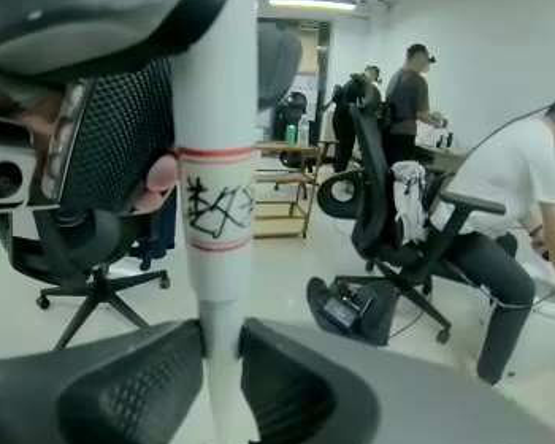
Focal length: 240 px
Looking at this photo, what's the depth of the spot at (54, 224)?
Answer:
17.9 inches
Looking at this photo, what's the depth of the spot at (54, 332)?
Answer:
28.4 inches
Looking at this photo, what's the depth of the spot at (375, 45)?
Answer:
126.9 inches
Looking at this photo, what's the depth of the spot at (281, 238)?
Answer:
70.7 inches
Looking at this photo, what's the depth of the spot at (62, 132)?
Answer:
3.1 inches
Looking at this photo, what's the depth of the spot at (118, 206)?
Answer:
4.1 inches
